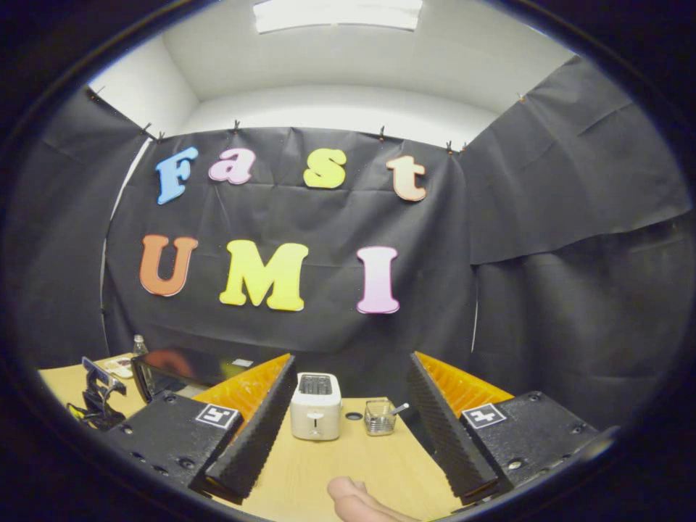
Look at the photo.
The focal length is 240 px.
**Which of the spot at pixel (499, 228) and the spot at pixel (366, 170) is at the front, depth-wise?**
I'd say the spot at pixel (499, 228).

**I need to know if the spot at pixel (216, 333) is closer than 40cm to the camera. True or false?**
False

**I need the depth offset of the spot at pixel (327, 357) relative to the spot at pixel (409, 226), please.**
Estimated -15.4cm.

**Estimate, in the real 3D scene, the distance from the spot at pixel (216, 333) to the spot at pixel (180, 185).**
88.4cm or so.

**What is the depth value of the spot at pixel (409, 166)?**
About 112.9cm from the camera.

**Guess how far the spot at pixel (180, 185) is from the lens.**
I'd estimate 93.6cm.

